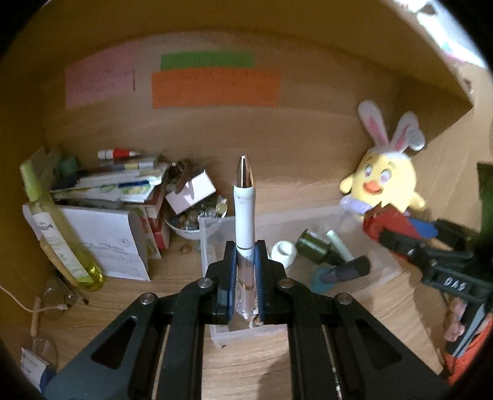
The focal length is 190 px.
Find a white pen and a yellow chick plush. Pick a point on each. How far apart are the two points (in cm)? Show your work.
White pen: at (243, 190), depth: about 9.6 cm
Yellow chick plush: at (384, 178), depth: about 29.2 cm
Offset in the image plane: about 26.8 cm
Depth offset = 29.2 - 9.6 = 19.6 cm
Distance = sqrt(offset in the image plane^2 + depth offset^2) = sqrt(26.8^2 + 19.6^2) = 33.2 cm
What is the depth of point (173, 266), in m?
0.27
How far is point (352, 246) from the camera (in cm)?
29.8
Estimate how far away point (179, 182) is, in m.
0.25
